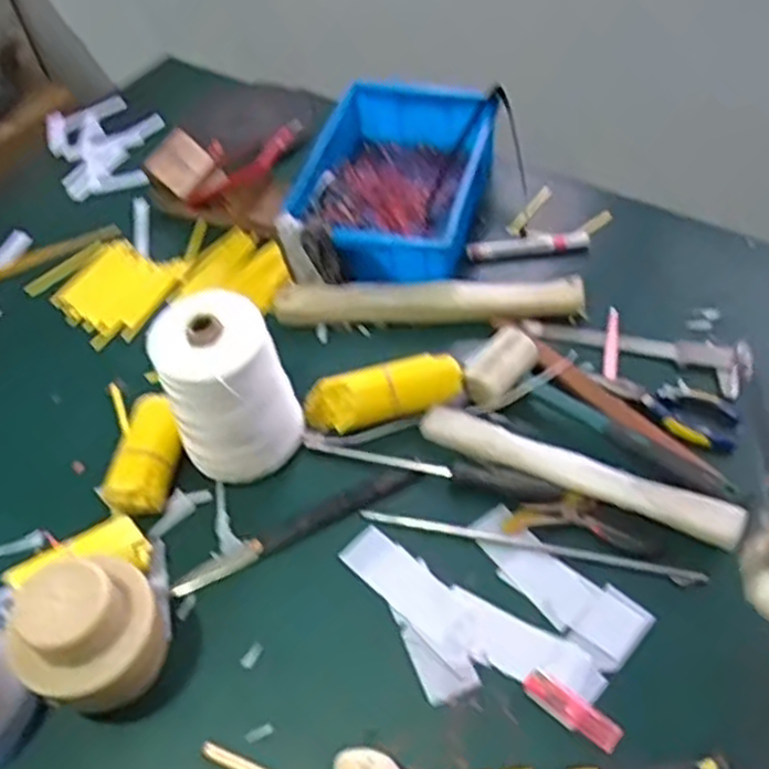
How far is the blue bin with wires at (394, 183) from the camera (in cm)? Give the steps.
Edges: (294, 279), (503, 90)
True size ≈ 34.5 cm
Size in pixels = sqrt((503 - 294)^2 + (279 - 90)^2) = 282 px
Focal length ≈ 820 px
Depth = focal length * true size / size in pixels = 820 * 34.5 / 282 = 100.3 cm
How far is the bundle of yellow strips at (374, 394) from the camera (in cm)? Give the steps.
Edges: (304, 414), (463, 374)
True size ≈ 16.5 cm
Size in pixels = sqrt((463 - 304)^2 + (414 - 374)^2) = 164 px
Depth = focal length * true size / size in pixels = 820 * 16.5 / 164 = 82.5 cm
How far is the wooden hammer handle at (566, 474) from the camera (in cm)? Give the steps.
Edges: (420, 420), (743, 532)
True size ≈ 31.2 cm
Size in pixels = sqrt((743 - 420)^2 + (532 - 420)^2) = 342 px
Depth = focal length * true size / size in pixels = 820 * 31.2 / 342 = 74.8 cm
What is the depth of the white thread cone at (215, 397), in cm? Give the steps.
Edges: (189, 295), (262, 478)
True size ≈ 18.2 cm
Size in pixels = sqrt((262 - 189)^2 + (478 - 295)^2) = 197 px
Depth = focal length * true size / size in pixels = 820 * 18.2 / 197 = 75.8 cm
